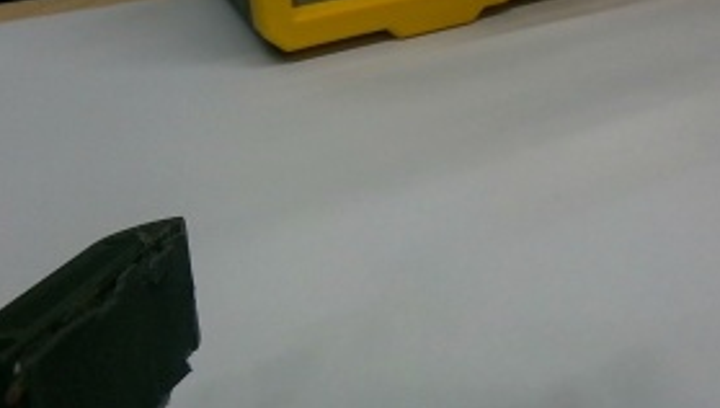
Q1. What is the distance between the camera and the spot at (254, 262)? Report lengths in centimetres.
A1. About 20.1 cm from the camera.

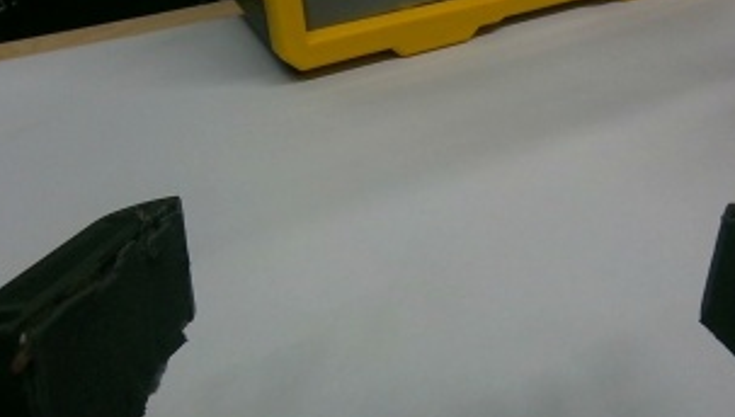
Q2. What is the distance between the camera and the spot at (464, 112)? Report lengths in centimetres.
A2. About 28.1 cm from the camera.

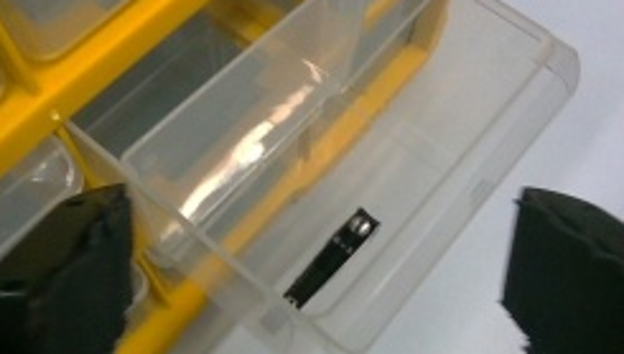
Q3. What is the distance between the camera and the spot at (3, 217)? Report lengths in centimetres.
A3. About 13.6 cm from the camera.

